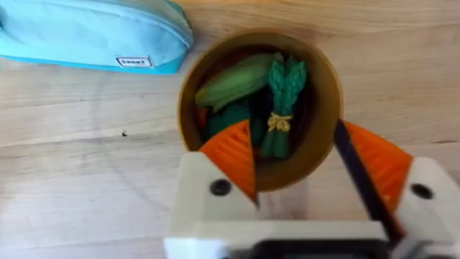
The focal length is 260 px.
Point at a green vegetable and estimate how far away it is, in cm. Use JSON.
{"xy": [241, 79], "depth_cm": 24.7}
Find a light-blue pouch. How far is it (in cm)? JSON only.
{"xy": [113, 35], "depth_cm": 23.6}
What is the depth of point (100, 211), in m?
0.335
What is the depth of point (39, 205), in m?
0.334
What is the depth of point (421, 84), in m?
0.312
